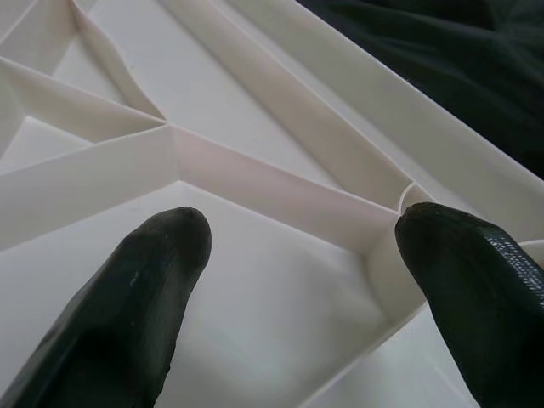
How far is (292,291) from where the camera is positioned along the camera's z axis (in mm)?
122

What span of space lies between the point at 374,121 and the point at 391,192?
53 mm

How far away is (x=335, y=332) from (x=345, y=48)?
0.162 metres

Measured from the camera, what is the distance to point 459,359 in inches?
2.89

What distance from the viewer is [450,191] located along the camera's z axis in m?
0.157

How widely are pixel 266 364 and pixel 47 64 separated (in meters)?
0.175

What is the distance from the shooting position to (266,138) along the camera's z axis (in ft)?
0.549

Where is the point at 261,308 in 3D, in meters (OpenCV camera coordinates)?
(-0.005, 0.036, 0.116)

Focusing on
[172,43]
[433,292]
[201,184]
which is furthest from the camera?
[172,43]

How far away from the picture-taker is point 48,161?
12.0cm

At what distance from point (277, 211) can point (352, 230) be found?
0.030 metres

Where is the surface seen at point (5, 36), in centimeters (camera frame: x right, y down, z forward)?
(-12.5, -7.7, 15.8)

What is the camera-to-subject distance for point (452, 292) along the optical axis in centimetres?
7.3

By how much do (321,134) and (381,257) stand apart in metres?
0.065

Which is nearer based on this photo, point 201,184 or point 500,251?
point 500,251

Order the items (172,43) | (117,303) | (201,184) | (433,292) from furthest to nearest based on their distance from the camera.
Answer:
1. (172,43)
2. (201,184)
3. (433,292)
4. (117,303)

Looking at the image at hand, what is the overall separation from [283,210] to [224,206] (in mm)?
24

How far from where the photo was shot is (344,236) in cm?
13.1

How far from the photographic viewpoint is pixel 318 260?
5.14 inches

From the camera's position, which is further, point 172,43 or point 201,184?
point 172,43

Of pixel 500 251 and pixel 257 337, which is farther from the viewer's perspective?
pixel 257 337

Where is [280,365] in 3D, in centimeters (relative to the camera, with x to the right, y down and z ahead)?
(0.2, 5.0, 10.5)

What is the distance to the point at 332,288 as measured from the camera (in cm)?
12.4
